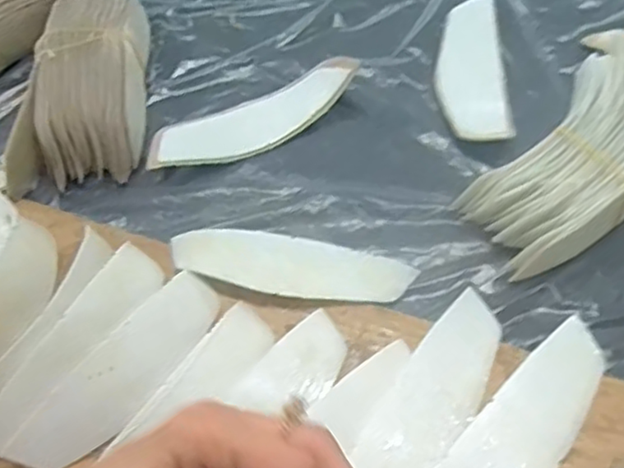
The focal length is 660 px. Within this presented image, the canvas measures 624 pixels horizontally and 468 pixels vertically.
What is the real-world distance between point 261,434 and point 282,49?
40.0 centimetres

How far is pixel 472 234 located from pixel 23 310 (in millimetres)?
290

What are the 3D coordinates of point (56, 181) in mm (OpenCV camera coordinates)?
(-186, -38, 479)

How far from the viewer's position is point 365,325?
0.407m

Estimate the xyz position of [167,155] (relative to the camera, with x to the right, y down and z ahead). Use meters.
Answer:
(-0.104, -0.056, 0.475)

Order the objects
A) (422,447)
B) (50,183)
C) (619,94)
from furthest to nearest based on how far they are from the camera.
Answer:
1. (50,183)
2. (619,94)
3. (422,447)

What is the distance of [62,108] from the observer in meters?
0.469

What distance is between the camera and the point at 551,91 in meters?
0.520

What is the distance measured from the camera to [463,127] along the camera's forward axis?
47.9cm

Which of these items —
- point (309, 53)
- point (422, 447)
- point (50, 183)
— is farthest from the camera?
point (309, 53)

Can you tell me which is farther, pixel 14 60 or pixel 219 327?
pixel 14 60

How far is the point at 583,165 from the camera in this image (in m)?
0.416

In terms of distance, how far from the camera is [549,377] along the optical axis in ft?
1.214

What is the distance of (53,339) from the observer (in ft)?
1.221

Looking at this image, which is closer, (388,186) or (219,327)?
(219,327)

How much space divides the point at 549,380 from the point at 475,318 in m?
0.054

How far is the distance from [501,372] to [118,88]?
0.324 meters

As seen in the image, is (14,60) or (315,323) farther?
(14,60)

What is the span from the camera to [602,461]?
0.351m

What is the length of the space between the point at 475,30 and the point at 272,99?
0.573 ft

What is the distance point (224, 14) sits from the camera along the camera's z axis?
0.587 m

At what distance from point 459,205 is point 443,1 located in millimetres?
226

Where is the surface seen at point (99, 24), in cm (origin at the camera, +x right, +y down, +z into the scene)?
(-16.1, -15.8, 50.5)
